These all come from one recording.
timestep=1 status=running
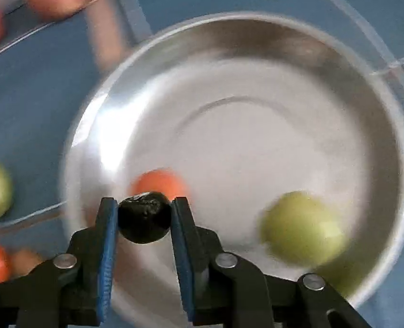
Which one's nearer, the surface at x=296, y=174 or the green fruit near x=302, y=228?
green fruit near x=302, y=228
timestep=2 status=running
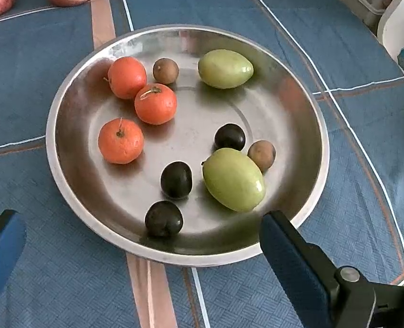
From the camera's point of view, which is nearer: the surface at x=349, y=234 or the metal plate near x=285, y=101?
surface at x=349, y=234
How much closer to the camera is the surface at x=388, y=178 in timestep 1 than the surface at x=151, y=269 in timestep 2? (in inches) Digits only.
1.1
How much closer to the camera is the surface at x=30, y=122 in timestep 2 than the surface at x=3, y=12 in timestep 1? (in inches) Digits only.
2.6
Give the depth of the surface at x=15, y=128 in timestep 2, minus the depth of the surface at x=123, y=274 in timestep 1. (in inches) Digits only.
2.6
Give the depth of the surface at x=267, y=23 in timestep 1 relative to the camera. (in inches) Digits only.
8.0
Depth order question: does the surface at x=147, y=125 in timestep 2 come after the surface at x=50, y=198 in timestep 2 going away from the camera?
yes
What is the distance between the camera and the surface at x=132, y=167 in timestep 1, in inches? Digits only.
8.1
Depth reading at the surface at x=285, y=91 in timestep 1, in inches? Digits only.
8.4
